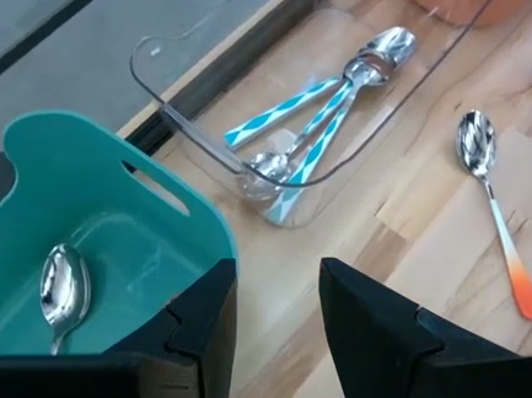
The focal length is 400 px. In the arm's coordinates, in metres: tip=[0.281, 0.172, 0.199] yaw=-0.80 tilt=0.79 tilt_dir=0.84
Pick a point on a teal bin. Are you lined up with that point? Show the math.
Teal bin: pixel (81, 203)
Going straight down, the gripper lands at: (275, 351)
Offset right in the image ≈ -0.152 m
Offset up in the image ≈ 0.112 m
Image right, in the arm's axes = (cos(yaw), sin(yaw)) = (cos(-0.80), sin(-0.80)) = (0.697, -0.717)
Image up, in the arm's axes = (-sin(yaw), cos(yaw)) = (0.717, 0.697)
Move = offset right × image right + offset up × image up = -0.152 × (0.697, -0.717) + 0.112 × (0.717, 0.697) = (-0.026, 0.187) m
Goal = tip + move = (0.281, 0.172) + (-0.026, 0.187) = (0.255, 0.359) m
Distance to move = √((-0.026)² + 0.187²) = 0.189 m
Lined up (within 0.02 m)? 0.189 ≥ 0.02, so no
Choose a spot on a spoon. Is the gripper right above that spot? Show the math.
Spoon: pixel (477, 150)
Going straight down, the gripper lands at: (275, 351)
Offset right in the image ≈ 0.173 m
Offset up in the image ≈ 0.154 m
Image right, in the arm's axes = (cos(yaw), sin(yaw)) = (cos(-0.80), sin(-0.80)) = (0.697, -0.717)
Image up, in the arm's axes = (-sin(yaw), cos(yaw)) = (0.717, 0.697)
Move = offset right × image right + offset up × image up = 0.173 × (0.697, -0.717) + 0.154 × (0.717, 0.697) = (0.231, -0.017) m
Goal = tip + move = (0.281, 0.172) + (0.231, -0.017) = (0.512, 0.155) m
Distance to move = √(0.231² + (-0.017)²) = 0.232 m
Lined up (within 0.02 m)? 0.232 ≥ 0.02, so no
